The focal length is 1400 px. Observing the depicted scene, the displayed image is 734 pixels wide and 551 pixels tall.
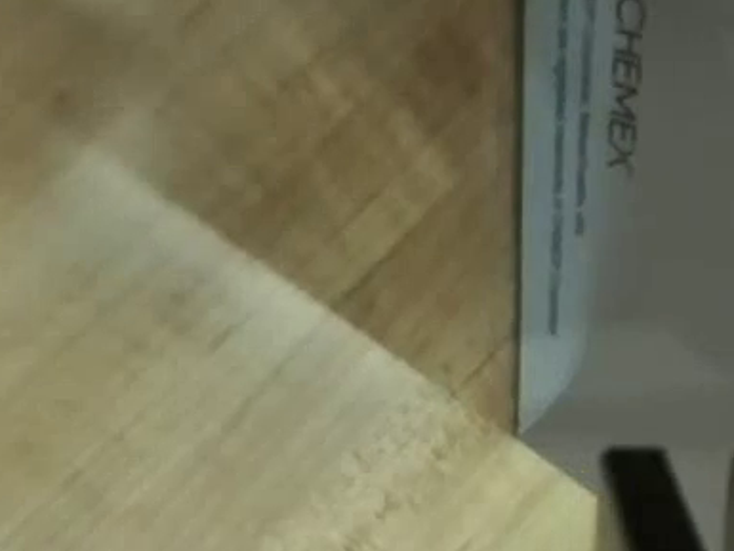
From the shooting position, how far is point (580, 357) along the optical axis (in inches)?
9.53

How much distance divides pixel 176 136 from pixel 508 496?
0.113 metres

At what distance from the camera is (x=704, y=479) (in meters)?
0.223

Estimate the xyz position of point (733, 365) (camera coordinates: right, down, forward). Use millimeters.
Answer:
(56, 14, 208)

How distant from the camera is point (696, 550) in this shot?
0.137 m

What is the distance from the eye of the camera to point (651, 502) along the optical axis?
0.148 meters

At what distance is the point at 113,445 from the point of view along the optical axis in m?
0.217

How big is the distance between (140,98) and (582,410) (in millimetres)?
98

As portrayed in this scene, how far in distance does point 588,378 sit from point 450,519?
1.87 inches

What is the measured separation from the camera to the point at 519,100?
0.779 feet

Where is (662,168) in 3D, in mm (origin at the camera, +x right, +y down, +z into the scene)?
(44, -16, 208)

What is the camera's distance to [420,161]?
0.231 metres

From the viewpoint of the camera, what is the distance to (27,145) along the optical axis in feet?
0.627

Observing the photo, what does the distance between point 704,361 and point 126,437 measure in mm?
90

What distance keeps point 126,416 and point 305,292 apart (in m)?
0.035

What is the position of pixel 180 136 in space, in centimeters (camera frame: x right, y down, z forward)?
(-2.6, -1.9, 20.3)

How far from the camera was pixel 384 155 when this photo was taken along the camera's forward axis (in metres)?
0.226
